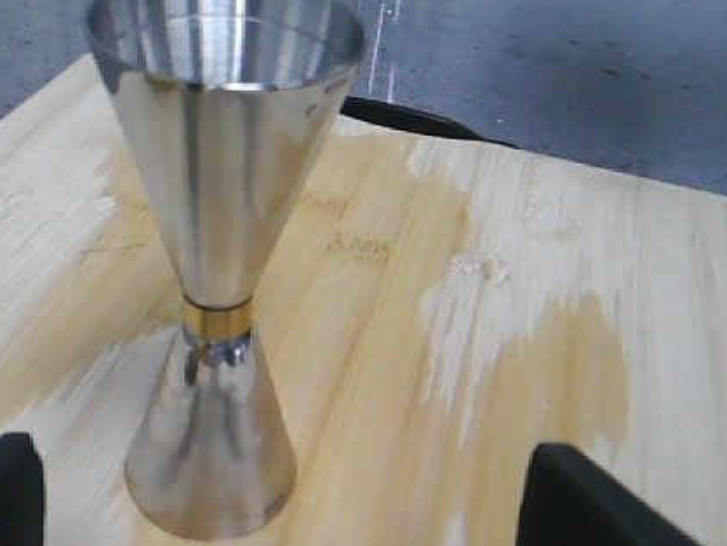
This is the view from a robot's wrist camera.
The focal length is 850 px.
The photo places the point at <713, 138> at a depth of 42.7 cm.
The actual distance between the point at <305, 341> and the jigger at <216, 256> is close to 10.1 cm.
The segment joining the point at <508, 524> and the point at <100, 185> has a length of 17.7 cm.
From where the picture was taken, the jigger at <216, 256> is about 15.1 cm away.
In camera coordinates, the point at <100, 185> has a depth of 29.4 cm.
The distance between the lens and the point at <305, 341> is 24.9 cm.
